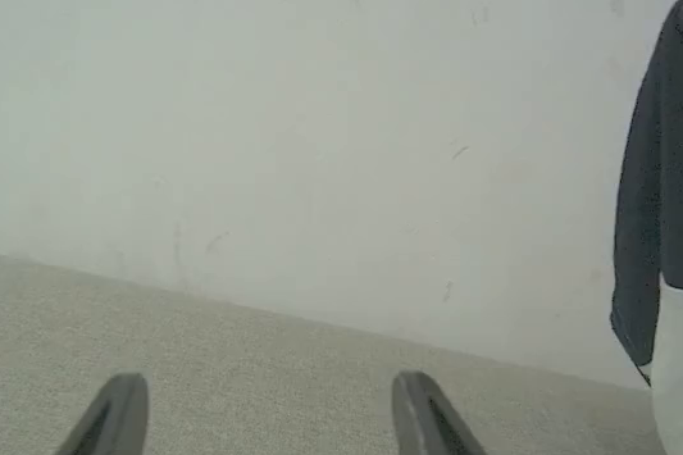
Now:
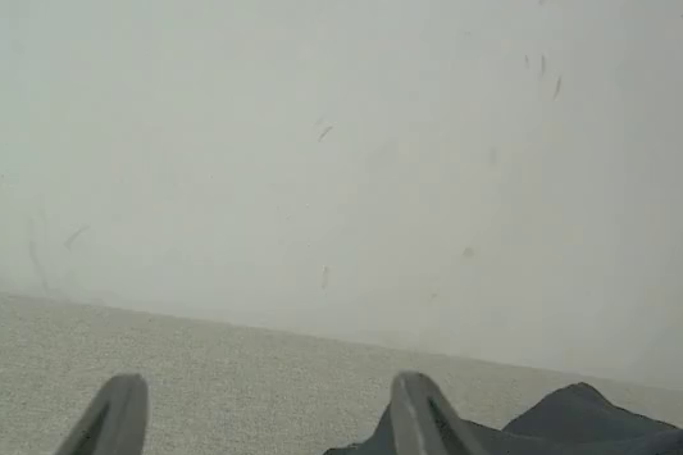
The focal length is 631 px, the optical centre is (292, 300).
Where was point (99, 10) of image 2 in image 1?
[255, 34]
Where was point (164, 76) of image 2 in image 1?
[309, 94]
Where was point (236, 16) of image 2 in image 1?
[381, 39]
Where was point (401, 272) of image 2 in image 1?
[525, 289]
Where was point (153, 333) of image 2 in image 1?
[292, 332]
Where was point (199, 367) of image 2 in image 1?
[336, 365]
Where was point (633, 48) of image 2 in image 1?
out of view
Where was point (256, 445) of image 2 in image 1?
[394, 439]
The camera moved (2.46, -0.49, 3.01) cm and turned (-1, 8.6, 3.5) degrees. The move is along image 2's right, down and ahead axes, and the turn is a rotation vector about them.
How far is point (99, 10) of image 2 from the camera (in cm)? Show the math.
Match in image 1: (255, 34)
Lens distortion: small
Corrected for the turn = (255, 34) rotated by (1, -8.6, -3.5) degrees = (141, 21)
Parallax in x = 141 - 99 = 42 px
Pixels from centre = 141 - 292 = -151 px
Depth = (focal length * move right - pixels from centre * move ahead) / parallax = (631 * 2.46 - (-151) * 3.01) / 42 = (1552.26 - (-454.51)) / 42 = 2006.77 / 42 = 47.8 cm
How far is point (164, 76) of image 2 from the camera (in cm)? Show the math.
Match in image 1: (309, 94)
Lens distortion: small
Corrected for the turn = (309, 94) rotated by (1, -8.6, -3.5) degrees = (201, 82)
Parallax in x = 201 - 164 = 37 px
Pixels from centre = 201 - 292 = -91 px
Depth = (focal length * move right - pixels from centre * move ahead) / parallax = (631 * 2.46 - (-91) * 3.01) / 37 = (1552.26 - (-273.91)) / 37 = 1826.17 / 37 = 49.4 cm
